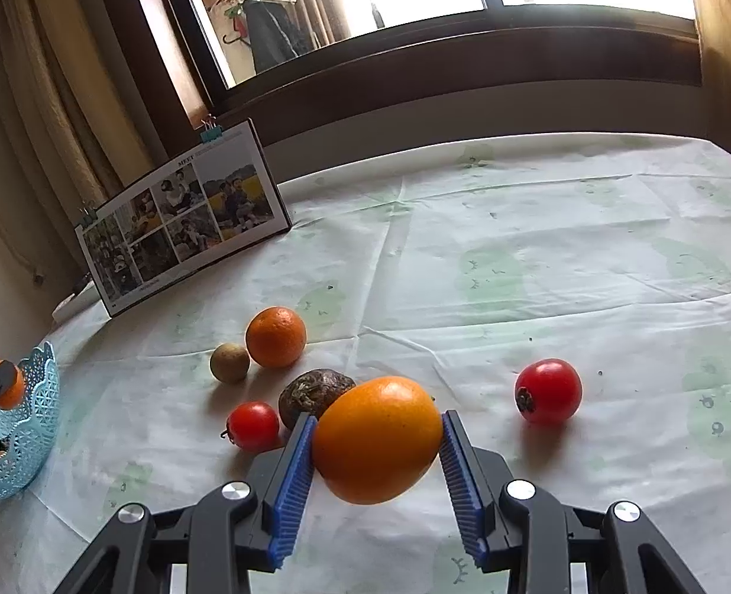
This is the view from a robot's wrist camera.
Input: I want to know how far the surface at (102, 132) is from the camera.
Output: 63.8 cm.
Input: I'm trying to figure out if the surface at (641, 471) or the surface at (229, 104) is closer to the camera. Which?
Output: The surface at (641, 471).
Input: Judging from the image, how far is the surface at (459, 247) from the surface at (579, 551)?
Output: 23.0 cm.
